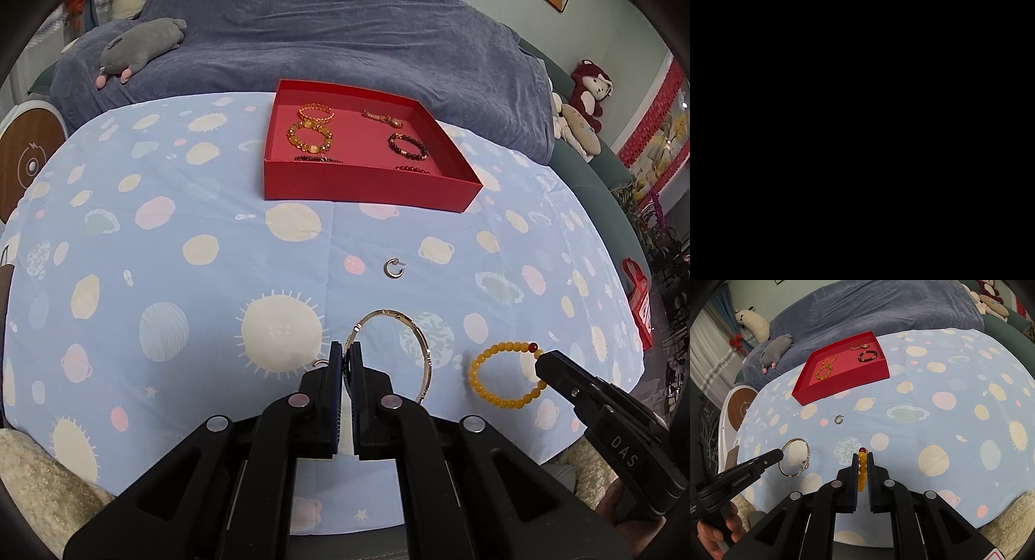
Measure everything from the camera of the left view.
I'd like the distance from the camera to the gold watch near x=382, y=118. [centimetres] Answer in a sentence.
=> The gold watch near x=382, y=118 has a depth from the camera of 39.1 centimetres.
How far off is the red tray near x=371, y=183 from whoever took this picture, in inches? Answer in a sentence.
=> The red tray near x=371, y=183 sits 9.7 inches from the camera.
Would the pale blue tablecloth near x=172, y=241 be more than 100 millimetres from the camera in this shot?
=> Yes.
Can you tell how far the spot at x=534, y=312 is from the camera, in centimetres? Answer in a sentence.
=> The z-distance from the camera to the spot at x=534, y=312 is 25.3 centimetres.
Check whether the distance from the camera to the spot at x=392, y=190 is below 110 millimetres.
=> No.
